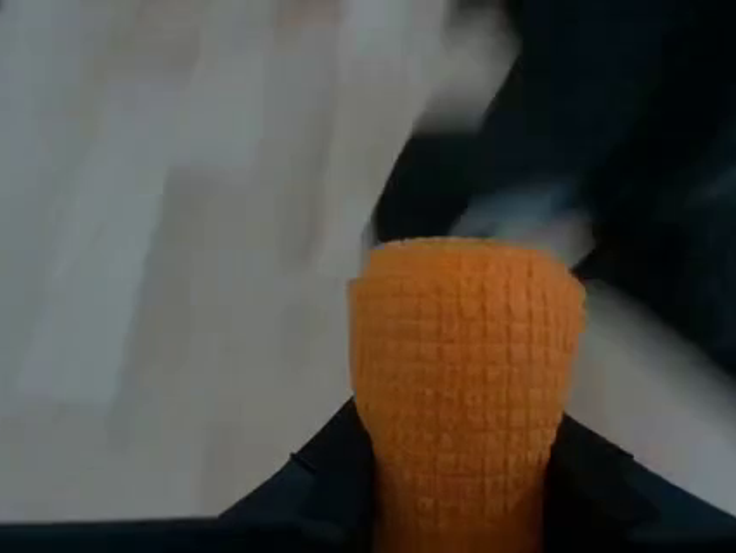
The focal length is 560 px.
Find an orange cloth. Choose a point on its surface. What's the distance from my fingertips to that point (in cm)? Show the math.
Where the fingertips would meet: pixel (443, 410), depth: about 10.9 cm
Orange cloth: pixel (466, 305), depth: about 7.9 cm
Ahead = object depth - fingertip depth = 7.9 - 10.9 = -3.0 cm
Right of the fingertips: about 0.0 cm
Down from the fingertips: about -2.0 cm
Distance = sqrt(ahead^2 + right^2 + down^2) = sqrt((-3.0)^2 + 0.0^2 + (-2.0)^2) = 3.6 cm
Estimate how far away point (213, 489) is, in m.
0.239
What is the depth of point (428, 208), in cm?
12.3
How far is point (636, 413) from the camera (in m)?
0.280
